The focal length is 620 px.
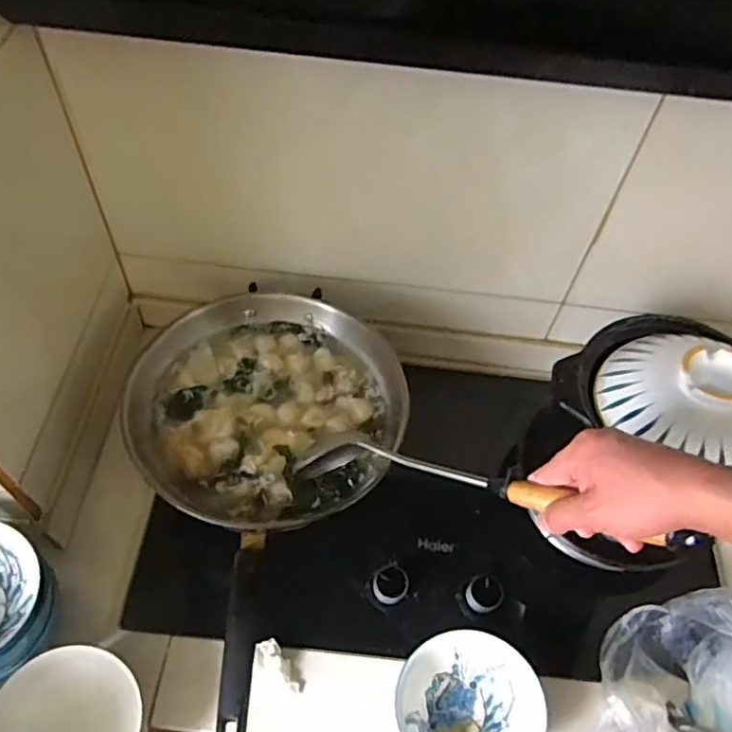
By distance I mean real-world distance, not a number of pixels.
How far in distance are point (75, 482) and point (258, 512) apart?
0.27 meters

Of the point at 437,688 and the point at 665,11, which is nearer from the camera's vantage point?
the point at 665,11

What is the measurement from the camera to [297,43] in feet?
1.82

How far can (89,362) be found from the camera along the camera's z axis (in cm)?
78.7

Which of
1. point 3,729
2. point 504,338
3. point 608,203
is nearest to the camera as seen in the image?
point 3,729

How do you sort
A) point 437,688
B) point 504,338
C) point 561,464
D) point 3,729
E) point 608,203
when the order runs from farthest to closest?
point 504,338 → point 608,203 → point 437,688 → point 3,729 → point 561,464

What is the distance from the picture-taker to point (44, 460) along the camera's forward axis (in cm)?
69.4

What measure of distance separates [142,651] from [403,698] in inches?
11.55

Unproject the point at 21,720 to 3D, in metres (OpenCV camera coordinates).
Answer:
(-0.338, 0.347, 0.574)

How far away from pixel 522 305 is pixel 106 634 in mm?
675

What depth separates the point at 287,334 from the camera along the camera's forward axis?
815mm

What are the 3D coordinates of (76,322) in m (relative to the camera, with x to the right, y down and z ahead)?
(-0.348, -0.050, 0.754)

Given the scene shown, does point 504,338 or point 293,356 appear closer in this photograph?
point 293,356

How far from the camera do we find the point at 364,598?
0.73m

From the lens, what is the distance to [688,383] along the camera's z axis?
2.031 feet

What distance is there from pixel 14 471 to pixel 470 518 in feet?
1.76

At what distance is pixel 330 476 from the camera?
0.69m

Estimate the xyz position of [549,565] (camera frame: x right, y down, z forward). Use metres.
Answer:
(0.241, 0.264, 0.798)

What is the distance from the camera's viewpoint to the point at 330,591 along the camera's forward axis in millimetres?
720

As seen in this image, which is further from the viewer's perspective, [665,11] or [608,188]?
[608,188]

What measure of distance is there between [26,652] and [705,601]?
716 millimetres

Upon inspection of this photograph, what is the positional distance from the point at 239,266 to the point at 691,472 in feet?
2.28

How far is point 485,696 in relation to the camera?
0.66m
